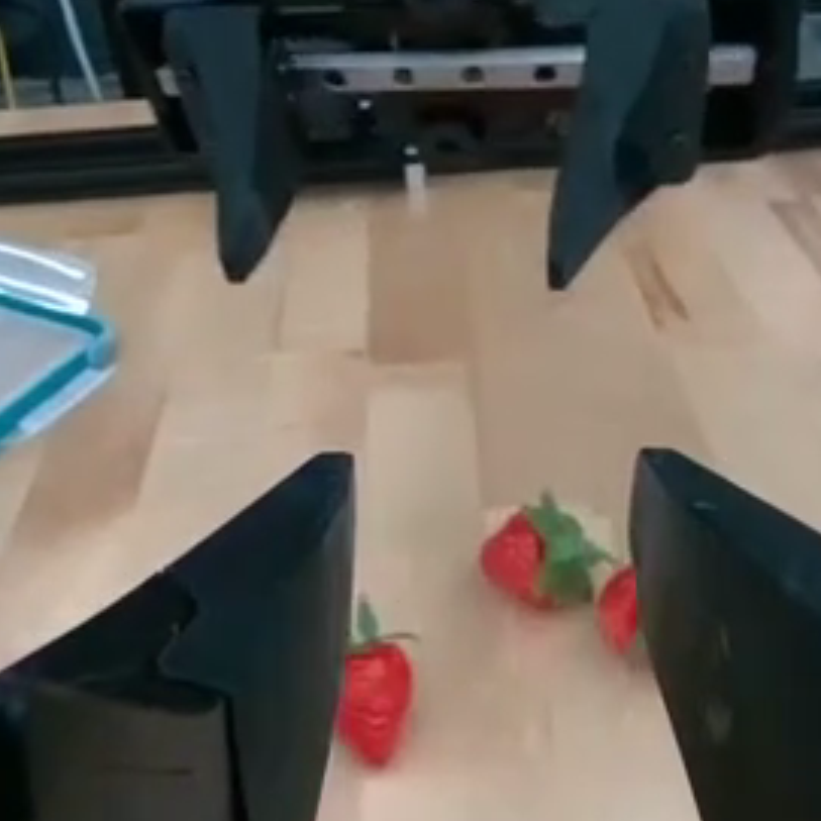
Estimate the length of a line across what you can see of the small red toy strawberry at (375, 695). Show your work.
True size ≈ 3.7 cm
Endpoints: (361, 759), (389, 635)
Apparent size = √((389 - 361)² + (759 - 635)²) = 127 px
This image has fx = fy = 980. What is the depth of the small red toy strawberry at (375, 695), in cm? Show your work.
Distance = focal length · true size / apparent size = 980 · 3.7 / 127 = 28.6 cm
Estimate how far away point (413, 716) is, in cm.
30.9
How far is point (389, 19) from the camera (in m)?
0.271
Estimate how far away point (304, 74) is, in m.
0.278
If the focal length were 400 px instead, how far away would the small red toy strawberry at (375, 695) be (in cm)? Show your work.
Distance = focal length · true size / apparent size = 400 · 3.7 / 127 = 11.7 cm
